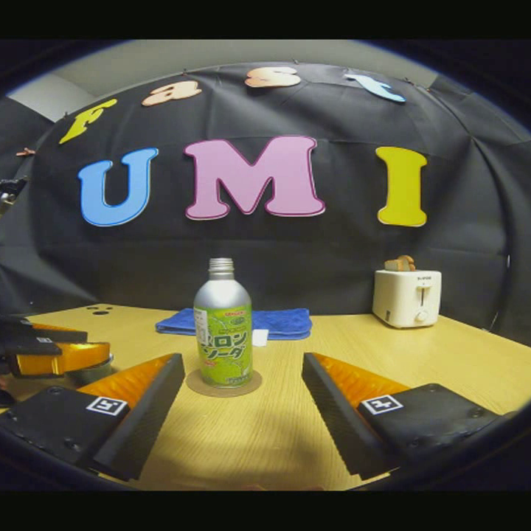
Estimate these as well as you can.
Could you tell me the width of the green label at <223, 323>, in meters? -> 0.060 meters
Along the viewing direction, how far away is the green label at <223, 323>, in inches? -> 9.3 inches
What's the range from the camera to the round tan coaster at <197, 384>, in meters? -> 0.273 meters
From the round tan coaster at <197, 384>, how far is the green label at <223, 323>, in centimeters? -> 12.2 centimeters
